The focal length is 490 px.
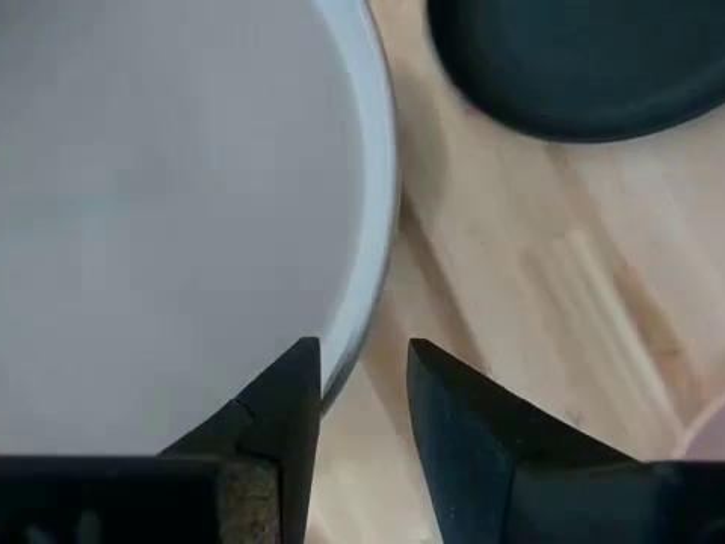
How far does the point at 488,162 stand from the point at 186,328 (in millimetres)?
232

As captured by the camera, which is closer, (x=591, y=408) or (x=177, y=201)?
(x=177, y=201)

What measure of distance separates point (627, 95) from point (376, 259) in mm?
210

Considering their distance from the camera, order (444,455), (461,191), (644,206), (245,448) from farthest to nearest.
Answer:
1. (461,191)
2. (644,206)
3. (444,455)
4. (245,448)

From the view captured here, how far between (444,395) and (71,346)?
0.427ft

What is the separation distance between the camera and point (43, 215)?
0.16 m

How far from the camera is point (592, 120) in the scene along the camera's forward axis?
27.3cm

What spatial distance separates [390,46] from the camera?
0.35m

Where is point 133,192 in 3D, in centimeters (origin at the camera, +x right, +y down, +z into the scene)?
(-7.7, -2.7, 15.9)

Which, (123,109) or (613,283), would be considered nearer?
(123,109)

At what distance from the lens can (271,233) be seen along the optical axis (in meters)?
0.15

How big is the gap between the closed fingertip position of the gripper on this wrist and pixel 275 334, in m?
0.05

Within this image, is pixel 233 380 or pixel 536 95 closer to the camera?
pixel 233 380

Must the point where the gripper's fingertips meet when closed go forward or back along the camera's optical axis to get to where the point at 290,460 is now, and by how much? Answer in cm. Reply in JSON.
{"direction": "back", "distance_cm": 4.7}

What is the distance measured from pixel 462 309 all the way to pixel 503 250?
0.05 metres

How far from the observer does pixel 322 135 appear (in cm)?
14.6

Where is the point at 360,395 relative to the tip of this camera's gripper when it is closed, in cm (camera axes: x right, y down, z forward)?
(-0.4, 7.5, 26.7)

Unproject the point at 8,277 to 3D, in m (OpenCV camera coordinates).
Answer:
(-0.119, 0.002, 0.155)

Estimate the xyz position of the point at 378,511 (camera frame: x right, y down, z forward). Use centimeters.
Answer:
(1.2, 18.4, 37.5)

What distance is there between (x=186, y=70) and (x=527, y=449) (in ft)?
0.48

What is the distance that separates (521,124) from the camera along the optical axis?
284 millimetres

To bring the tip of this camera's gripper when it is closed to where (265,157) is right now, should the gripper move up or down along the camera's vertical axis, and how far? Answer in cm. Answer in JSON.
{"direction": "up", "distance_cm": 5.6}

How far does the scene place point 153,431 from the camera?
144mm

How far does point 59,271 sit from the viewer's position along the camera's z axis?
157mm

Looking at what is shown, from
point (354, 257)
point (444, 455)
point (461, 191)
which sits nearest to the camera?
point (444, 455)

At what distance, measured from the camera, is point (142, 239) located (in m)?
0.16
